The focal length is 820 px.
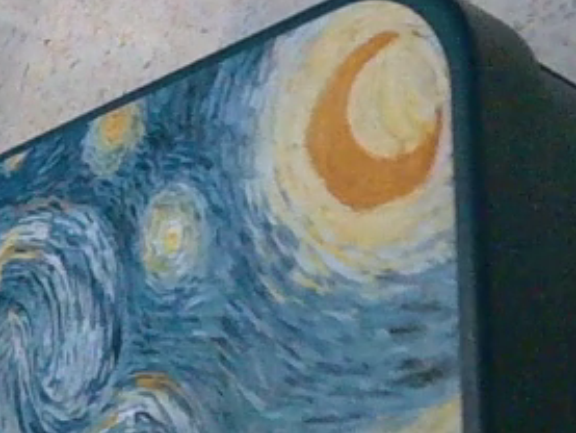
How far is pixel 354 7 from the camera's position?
0.305ft

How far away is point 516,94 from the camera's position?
8.6 centimetres

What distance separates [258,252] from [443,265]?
0.03 m

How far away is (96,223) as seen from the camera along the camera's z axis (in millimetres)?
128

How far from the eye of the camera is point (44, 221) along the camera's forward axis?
0.14 m

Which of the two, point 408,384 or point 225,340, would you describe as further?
point 225,340

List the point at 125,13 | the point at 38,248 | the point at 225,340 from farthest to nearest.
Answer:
the point at 125,13, the point at 38,248, the point at 225,340

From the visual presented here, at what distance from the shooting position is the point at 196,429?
0.335ft

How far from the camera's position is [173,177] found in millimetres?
114

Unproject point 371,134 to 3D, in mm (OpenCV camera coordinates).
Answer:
(9, -9, 89)

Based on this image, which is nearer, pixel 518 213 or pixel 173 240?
pixel 518 213

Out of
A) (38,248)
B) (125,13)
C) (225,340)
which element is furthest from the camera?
(125,13)

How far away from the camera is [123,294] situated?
0.12m

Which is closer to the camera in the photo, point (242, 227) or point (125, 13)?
point (242, 227)

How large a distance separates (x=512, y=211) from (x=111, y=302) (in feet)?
0.21

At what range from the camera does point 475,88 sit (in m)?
0.08

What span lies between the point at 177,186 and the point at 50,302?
3.7 centimetres

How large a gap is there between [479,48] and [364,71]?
14mm

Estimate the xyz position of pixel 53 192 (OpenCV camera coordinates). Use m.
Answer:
(-0.040, -0.004, 0.139)

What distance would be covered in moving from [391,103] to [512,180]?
0.049ft

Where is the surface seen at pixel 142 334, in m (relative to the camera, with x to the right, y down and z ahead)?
(-0.020, 0.016, 0.114)

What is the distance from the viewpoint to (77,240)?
0.430 ft

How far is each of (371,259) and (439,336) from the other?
0.039 ft
